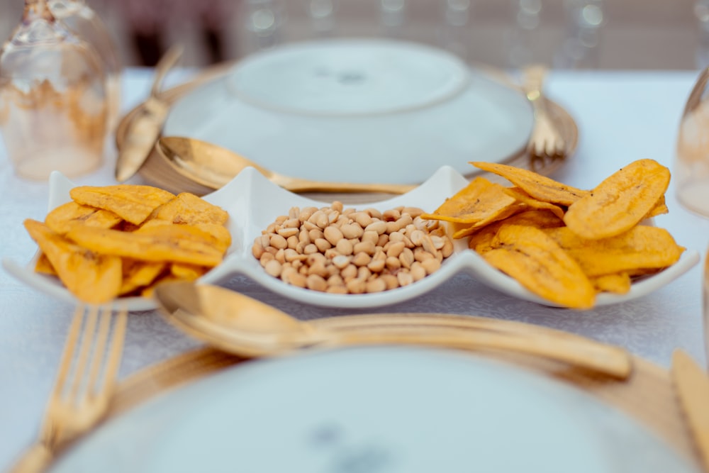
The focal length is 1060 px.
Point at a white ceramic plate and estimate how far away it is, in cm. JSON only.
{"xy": [358, 110], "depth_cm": 70.0}
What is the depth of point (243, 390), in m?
0.461
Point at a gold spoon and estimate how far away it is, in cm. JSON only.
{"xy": [332, 332], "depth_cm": 49.8}
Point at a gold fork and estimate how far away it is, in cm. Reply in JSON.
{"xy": [543, 121], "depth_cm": 75.2}
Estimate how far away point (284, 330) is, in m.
0.503
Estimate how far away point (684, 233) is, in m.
0.648
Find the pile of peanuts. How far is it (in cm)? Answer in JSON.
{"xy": [352, 248], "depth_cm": 57.2}
